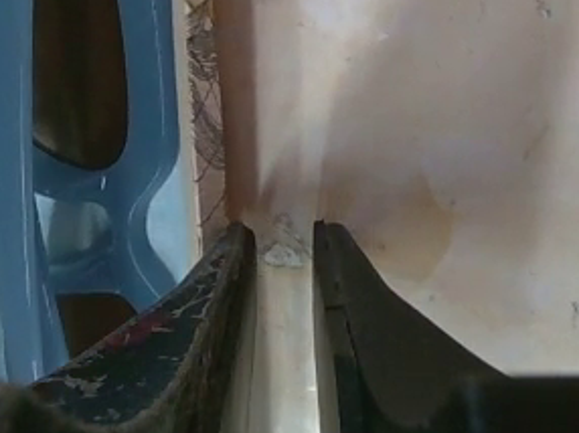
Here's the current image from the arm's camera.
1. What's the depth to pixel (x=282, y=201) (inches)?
6.0 inches
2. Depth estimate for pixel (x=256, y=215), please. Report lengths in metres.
0.156 metres
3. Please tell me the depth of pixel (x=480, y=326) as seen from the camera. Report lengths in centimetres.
15.0 centimetres
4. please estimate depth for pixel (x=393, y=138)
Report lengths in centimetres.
14.0 centimetres
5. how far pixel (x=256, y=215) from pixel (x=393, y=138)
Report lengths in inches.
1.3 inches
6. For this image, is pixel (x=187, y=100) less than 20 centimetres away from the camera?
yes
